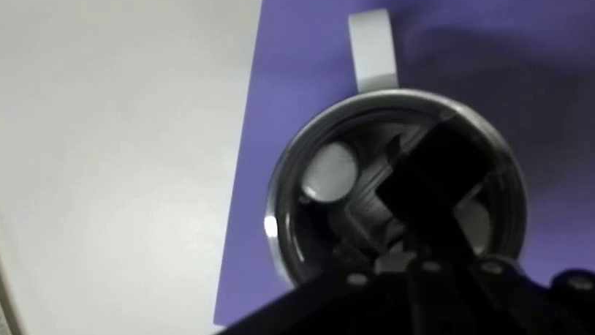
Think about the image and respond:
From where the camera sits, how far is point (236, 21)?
0.27 m

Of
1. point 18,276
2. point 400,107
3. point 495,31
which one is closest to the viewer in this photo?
point 400,107

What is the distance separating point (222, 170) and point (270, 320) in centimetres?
18.3

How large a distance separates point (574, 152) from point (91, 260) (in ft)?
0.85

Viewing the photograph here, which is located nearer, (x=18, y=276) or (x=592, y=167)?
(x=592, y=167)

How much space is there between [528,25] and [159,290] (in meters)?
0.23

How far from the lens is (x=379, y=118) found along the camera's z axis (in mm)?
180

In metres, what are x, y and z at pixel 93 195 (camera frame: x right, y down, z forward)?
(-0.108, 0.015, 0.293)

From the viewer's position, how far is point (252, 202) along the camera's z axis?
0.28m

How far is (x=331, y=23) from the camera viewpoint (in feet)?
0.86

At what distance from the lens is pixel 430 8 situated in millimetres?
256

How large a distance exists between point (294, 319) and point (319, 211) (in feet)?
0.30

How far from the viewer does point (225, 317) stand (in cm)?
29.4

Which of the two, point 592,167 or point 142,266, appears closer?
point 592,167

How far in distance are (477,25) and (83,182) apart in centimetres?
21.7

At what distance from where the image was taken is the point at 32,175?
29.6cm

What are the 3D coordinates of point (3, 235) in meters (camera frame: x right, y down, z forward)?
(-0.160, 0.037, 0.304)

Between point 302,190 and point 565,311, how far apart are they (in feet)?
0.33

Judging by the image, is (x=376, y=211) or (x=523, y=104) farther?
(x=523, y=104)

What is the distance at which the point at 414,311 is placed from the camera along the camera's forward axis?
0.10 metres

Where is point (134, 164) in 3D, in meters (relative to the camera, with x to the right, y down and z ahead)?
(-0.085, -0.001, 0.288)

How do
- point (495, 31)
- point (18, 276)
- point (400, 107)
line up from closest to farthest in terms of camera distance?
point (400, 107)
point (495, 31)
point (18, 276)

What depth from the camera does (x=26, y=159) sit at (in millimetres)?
295
